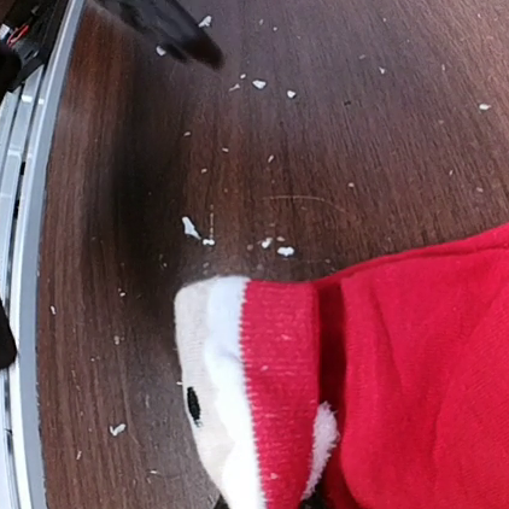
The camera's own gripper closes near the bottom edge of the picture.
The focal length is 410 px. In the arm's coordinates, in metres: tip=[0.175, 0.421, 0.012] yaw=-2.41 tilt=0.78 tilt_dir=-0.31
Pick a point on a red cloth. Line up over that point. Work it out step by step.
Red cloth: pixel (478, 363)
Spot straight below the gripper: (285, 494)
Offset right in the picture ≈ 0.050 m
Offset up in the picture ≈ 0.032 m
Picture right, in the arm's axes = (cos(yaw), sin(yaw)) = (cos(-2.41), sin(-2.41)) = (-0.744, -0.668)
Picture up, in the arm's axes = (-sin(yaw), cos(yaw)) = (0.668, -0.744)
Move = offset right * picture right + offset up * picture up = 0.050 * (-0.744, -0.668) + 0.032 * (0.668, -0.744) = (-0.016, -0.057) m
Target = tip + move = (0.175, 0.421) + (-0.016, -0.057) = (0.159, 0.364) m
Distance to move = sqrt((-0.016)^2 + (-0.057)^2) = 0.059 m
Lined up to begin with (within 0.02 m)? 0.059 >= 0.02, so no
